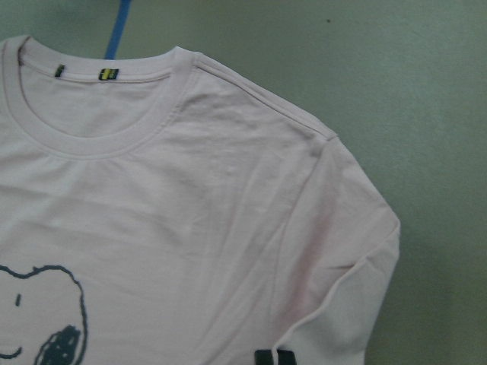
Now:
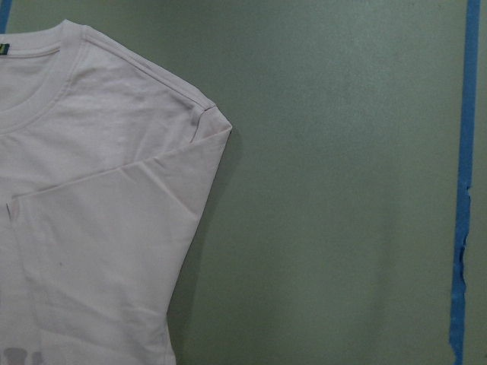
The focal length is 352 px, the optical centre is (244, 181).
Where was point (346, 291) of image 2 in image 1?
out of view
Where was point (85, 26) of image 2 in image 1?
[197, 53]
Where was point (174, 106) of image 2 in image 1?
[291, 136]
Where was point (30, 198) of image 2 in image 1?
[130, 228]
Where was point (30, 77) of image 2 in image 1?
[137, 102]
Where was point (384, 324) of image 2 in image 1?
out of view
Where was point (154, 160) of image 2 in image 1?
[267, 193]
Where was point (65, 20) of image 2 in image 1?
[176, 47]
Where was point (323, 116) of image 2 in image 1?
[466, 152]
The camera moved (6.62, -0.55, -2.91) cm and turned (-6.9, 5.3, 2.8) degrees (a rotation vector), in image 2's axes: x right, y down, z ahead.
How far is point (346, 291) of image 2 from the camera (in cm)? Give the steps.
Same point in image 1: out of view, so can't triangulate
Depth by eye ≈ 26.3 cm
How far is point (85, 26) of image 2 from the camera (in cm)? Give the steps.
Same point in image 1: (197, 53)
Lens distortion: small
Corrected for the turn = (197, 53) rotated by (6.9, -5.3, -2.8) degrees = (152, 3)
Disparity in x = 152 − 85 = 67 px
Pixels from centre = 152 − 244 = -92 px
Depth = (focal length × move right − pixels from centre × move ahead) / disparity = (352 × 6.62 − (-92) × (-2.91)) / 67 = (2330.24 − 267.72) / 67 = 2062.52 / 67 = 30.8 cm
